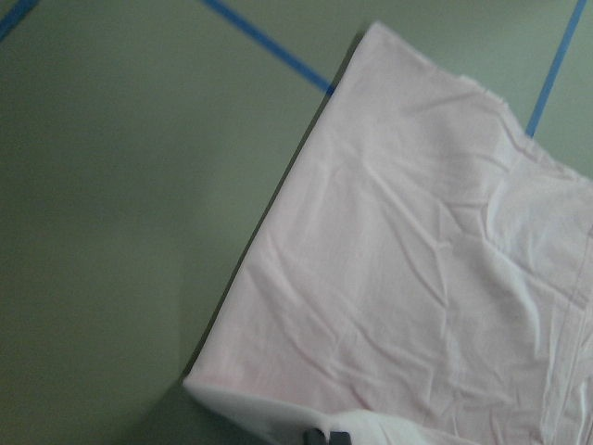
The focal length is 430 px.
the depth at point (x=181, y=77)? Approx. 32.3 cm
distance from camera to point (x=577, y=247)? Approx. 41.1 cm
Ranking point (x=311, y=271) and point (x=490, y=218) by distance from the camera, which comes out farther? Point (x=490, y=218)
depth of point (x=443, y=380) Approx. 34.9 cm
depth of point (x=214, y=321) Approx. 30.5 cm
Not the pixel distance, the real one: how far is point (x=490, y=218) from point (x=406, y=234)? Approx. 8.8 cm
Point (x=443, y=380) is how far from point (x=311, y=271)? Approx. 14.1 cm
